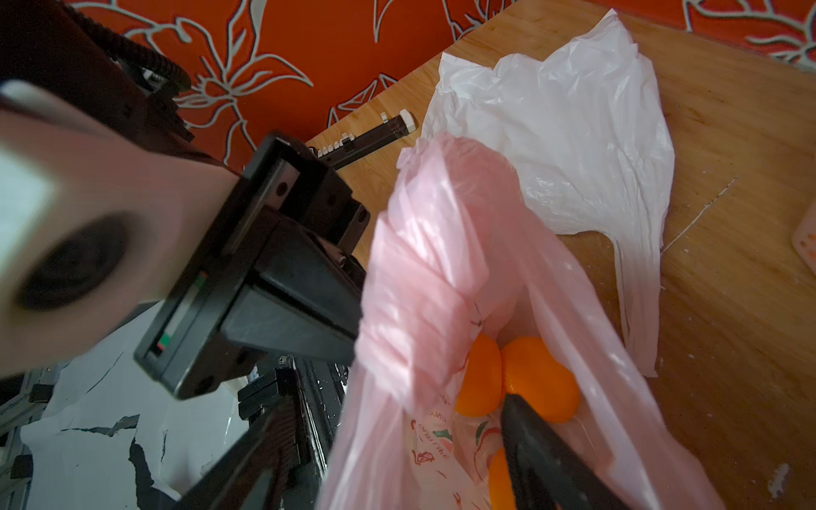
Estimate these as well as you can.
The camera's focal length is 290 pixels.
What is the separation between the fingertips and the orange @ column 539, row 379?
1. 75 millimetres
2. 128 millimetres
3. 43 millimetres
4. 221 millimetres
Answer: 4. 221 millimetres
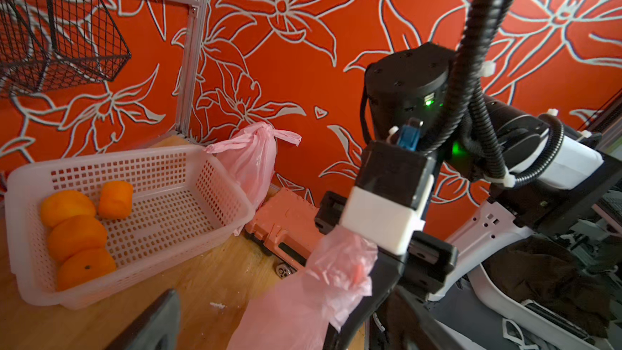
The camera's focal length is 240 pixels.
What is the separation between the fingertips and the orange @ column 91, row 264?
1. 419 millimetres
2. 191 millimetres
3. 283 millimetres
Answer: 1. 419 millimetres
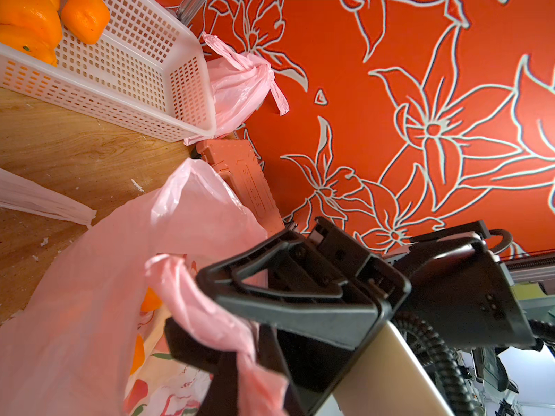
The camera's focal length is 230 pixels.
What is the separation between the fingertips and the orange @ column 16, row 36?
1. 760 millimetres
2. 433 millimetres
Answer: 2. 433 millimetres
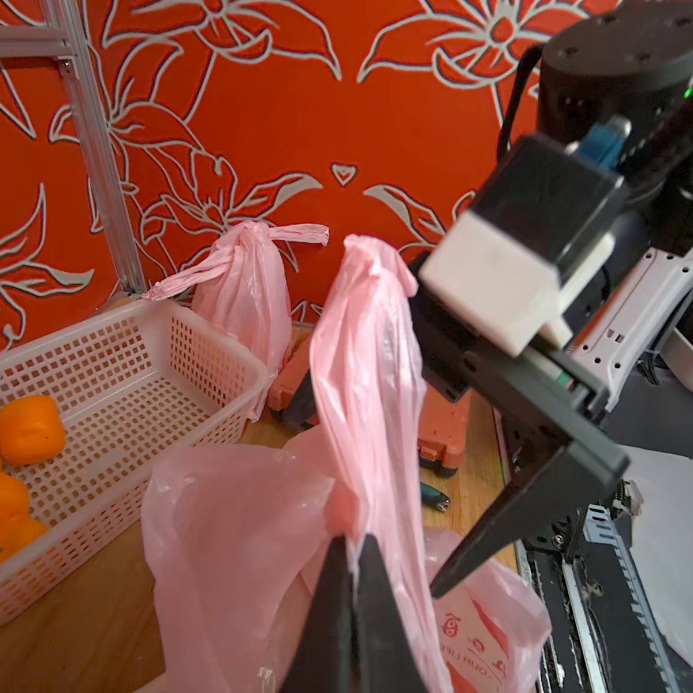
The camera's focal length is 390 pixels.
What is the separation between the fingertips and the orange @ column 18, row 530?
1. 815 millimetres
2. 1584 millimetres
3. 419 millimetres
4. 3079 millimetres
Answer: 3. 419 millimetres
